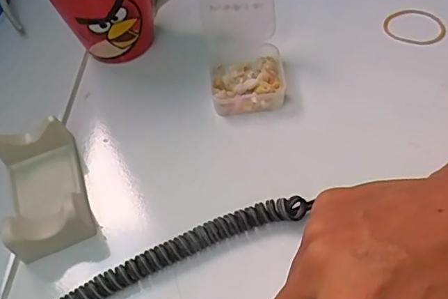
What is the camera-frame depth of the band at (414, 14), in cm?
39.4
